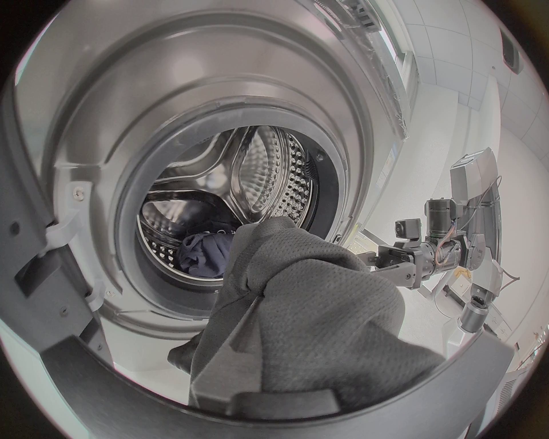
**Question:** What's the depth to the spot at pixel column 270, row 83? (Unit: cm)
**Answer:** Close to 9.4 centimeters.

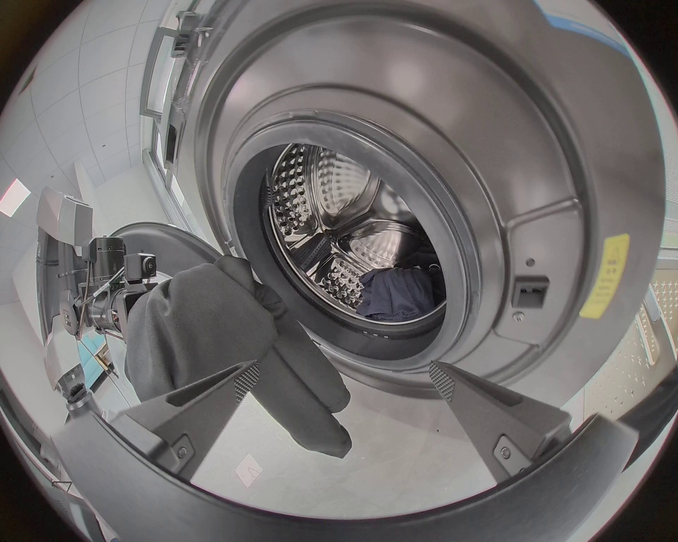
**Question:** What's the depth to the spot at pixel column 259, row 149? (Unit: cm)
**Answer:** Close to 12.7 centimeters.

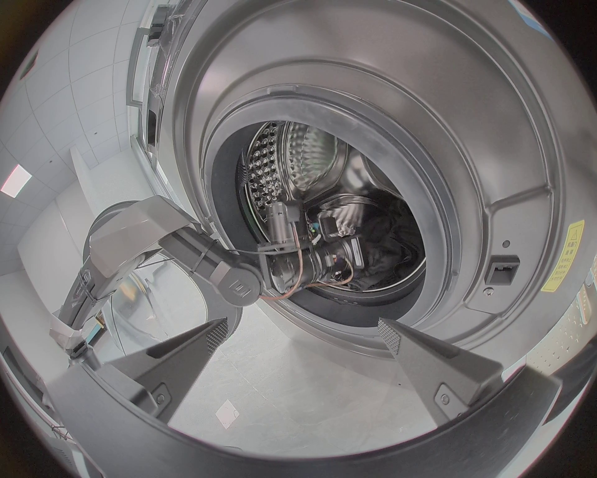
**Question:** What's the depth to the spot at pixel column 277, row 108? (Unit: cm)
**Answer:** Close to 8.4 centimeters.

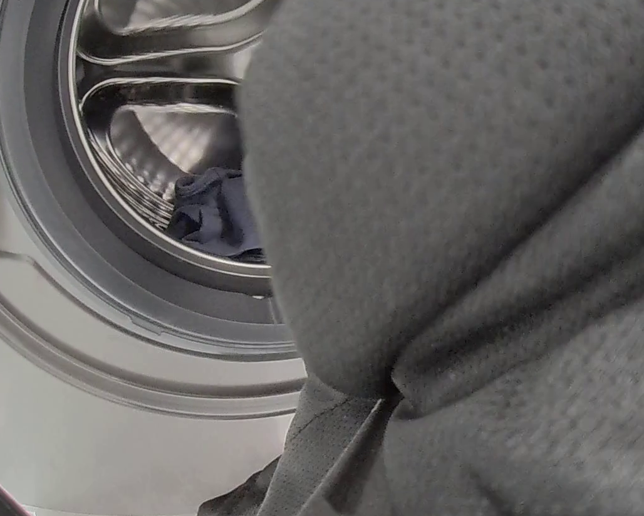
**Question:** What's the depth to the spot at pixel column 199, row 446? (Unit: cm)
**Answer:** Close to 26.5 centimeters.

